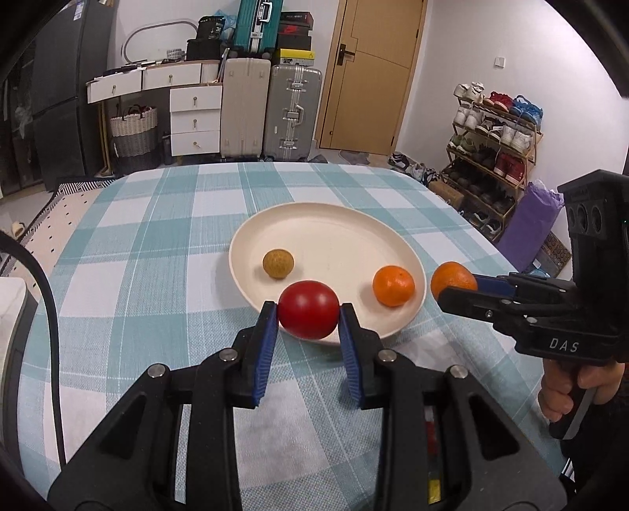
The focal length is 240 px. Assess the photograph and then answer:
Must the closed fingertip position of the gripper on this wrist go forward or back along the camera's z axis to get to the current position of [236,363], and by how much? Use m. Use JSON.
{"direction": "back", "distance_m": 0.060}

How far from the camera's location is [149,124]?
1449mm

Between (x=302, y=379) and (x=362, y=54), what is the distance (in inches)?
119.85

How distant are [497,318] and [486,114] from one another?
209.2 cm

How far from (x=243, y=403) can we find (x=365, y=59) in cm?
309.4

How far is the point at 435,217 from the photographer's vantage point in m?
0.45

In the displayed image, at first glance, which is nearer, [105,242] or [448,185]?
[105,242]

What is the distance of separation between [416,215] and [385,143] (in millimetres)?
3004

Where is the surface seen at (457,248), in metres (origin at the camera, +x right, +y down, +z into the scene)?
(0.267, 0.003, 0.376)

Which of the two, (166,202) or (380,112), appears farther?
(380,112)

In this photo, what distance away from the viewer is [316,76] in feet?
5.49

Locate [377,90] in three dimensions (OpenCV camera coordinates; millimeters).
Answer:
(848, -1910, 2430)

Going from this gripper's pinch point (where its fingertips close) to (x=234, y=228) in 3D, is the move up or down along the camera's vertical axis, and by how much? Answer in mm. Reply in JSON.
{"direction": "up", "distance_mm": 60}

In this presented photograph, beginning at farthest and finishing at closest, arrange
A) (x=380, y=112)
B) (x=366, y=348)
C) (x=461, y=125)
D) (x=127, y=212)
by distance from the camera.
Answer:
(x=380, y=112)
(x=461, y=125)
(x=127, y=212)
(x=366, y=348)

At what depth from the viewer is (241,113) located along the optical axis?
1.73 m

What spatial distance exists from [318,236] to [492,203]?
178.2 cm

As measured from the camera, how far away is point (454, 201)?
157.4cm

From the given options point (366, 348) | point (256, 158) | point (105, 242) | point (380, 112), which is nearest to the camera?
point (366, 348)

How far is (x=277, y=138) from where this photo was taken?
6.592ft

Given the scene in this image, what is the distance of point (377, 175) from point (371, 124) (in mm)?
2646

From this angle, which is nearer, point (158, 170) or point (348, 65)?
point (158, 170)

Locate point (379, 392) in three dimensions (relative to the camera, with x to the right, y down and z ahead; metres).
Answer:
(0.022, 0.045, 0.062)

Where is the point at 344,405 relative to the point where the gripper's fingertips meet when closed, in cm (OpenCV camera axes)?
(2.9, 9.4, 3.4)

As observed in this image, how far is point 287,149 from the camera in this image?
2117 mm

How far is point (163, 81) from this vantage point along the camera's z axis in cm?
126.2

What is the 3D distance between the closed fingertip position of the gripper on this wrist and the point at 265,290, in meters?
0.12

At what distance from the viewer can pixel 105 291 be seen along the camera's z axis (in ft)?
0.65
